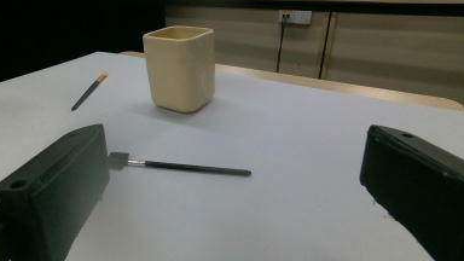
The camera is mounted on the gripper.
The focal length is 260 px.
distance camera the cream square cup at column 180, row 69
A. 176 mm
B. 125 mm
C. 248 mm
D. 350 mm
D.

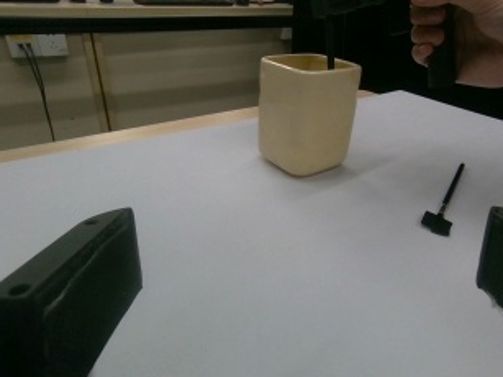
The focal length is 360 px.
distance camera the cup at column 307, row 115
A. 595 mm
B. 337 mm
B.

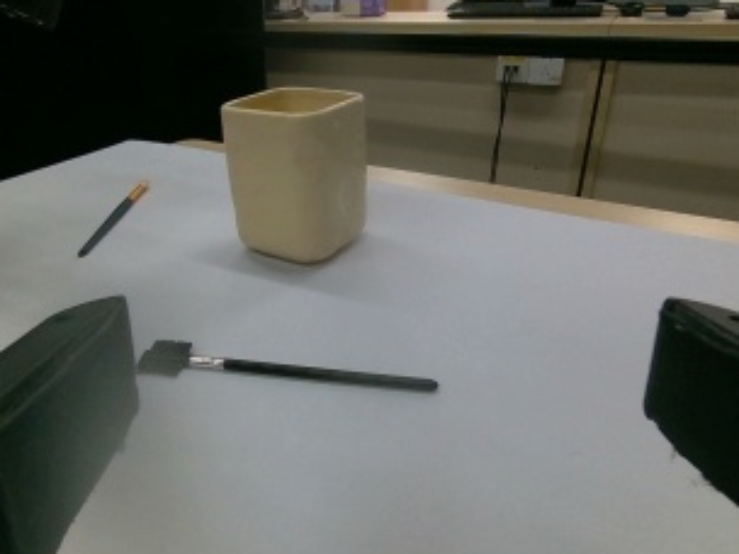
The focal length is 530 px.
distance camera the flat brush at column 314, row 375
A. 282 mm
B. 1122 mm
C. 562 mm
A.

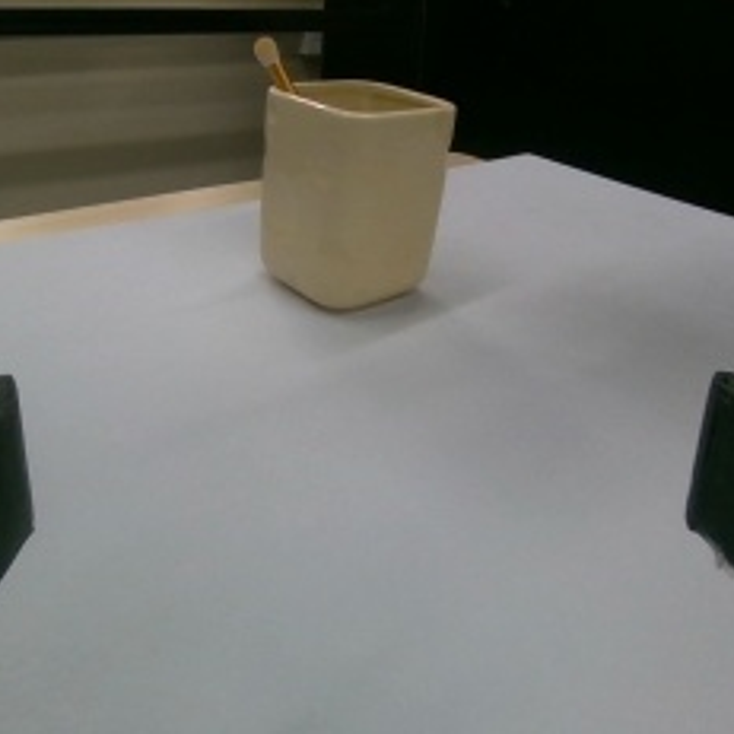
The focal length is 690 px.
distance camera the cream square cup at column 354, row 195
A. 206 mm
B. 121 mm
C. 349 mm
C.

